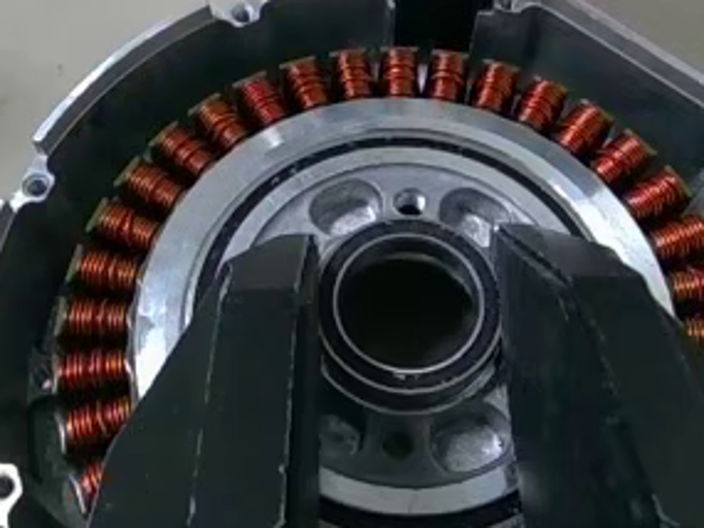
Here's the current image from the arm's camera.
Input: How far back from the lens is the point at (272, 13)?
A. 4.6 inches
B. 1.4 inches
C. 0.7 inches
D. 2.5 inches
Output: A. 4.6 inches
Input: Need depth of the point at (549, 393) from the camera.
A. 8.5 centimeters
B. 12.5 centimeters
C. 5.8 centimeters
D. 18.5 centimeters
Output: A. 8.5 centimeters
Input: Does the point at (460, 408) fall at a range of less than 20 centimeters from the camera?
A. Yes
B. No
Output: A. Yes
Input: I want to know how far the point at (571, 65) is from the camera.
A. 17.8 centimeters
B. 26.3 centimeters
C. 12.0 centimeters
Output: C. 12.0 centimeters
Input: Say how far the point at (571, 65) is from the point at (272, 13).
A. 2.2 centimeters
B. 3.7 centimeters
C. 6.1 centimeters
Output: B. 3.7 centimeters
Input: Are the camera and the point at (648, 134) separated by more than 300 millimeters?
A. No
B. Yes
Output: A. No
